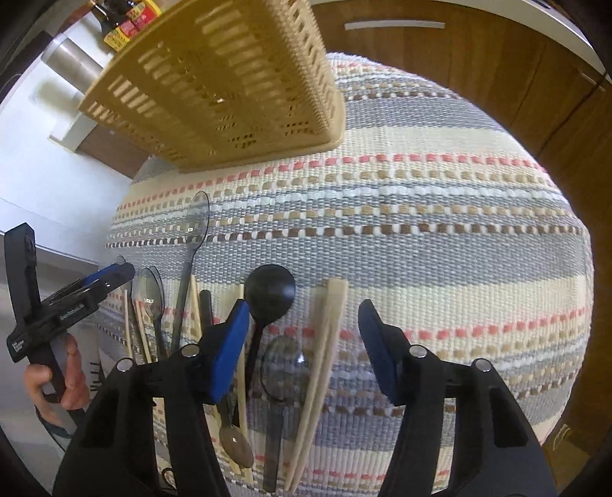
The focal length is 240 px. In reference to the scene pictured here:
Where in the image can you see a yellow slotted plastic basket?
(230, 84)

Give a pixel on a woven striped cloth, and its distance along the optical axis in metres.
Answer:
(440, 237), 0.136 metres

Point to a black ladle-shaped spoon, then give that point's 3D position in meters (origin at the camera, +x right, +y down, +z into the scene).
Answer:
(269, 292), at (-0.024, 0.029, 0.156)

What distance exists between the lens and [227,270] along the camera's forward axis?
0.180m

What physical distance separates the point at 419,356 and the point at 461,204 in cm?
11.6

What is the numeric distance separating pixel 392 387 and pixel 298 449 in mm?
134

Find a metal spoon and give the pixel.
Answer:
(237,451)

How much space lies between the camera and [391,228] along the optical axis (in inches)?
5.79

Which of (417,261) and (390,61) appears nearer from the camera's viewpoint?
(417,261)

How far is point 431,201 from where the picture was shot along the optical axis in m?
0.142

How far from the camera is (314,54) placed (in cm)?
10.0

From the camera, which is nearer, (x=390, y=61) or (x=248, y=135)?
(x=248, y=135)

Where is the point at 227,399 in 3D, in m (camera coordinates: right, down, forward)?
(-0.064, 0.123, 0.156)

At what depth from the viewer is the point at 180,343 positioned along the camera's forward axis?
0.597 ft

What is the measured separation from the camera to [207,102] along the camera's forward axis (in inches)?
4.64

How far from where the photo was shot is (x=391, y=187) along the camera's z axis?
152 mm

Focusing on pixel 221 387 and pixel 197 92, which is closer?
pixel 221 387

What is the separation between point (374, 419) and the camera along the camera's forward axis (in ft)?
0.409

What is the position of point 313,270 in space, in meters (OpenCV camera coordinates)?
(0.005, 0.014, 0.159)

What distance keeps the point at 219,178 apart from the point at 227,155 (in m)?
0.024

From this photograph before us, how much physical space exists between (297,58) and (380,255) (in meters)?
0.126
